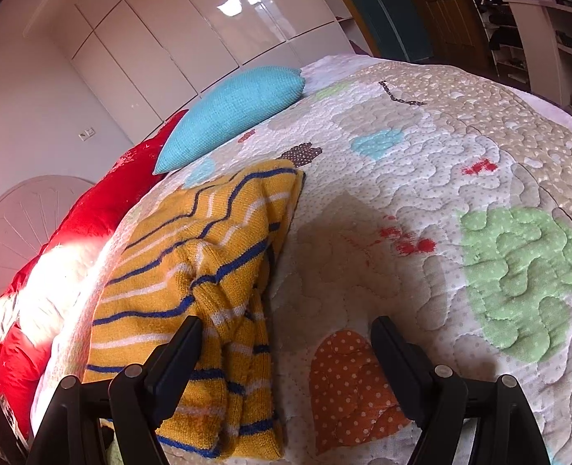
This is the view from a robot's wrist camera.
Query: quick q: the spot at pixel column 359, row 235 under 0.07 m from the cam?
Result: no
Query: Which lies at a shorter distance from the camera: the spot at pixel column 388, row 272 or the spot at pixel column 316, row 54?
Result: The closer one is the spot at pixel column 388, row 272.
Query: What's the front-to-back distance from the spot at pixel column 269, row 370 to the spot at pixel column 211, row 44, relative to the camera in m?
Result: Estimated 1.49 m.
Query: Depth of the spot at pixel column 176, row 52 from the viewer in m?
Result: Estimated at 1.61 m.
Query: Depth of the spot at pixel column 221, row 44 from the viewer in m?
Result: That's 1.61 m.
